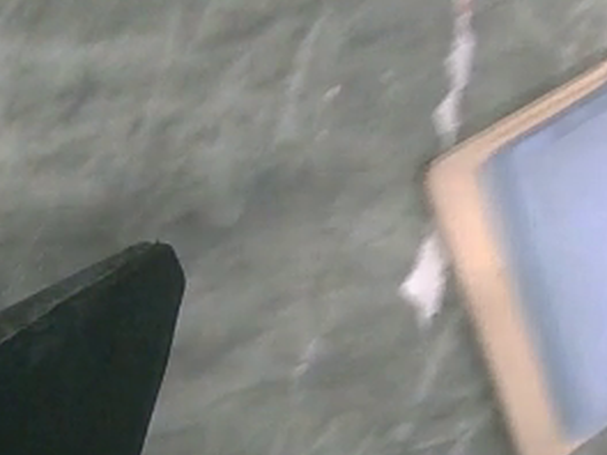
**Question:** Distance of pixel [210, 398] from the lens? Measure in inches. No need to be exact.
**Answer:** About 8 in.

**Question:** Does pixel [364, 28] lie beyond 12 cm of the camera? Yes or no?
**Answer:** Yes.

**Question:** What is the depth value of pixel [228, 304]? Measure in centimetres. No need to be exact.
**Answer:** About 21 cm.

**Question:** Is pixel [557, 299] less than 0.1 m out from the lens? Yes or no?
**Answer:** No.

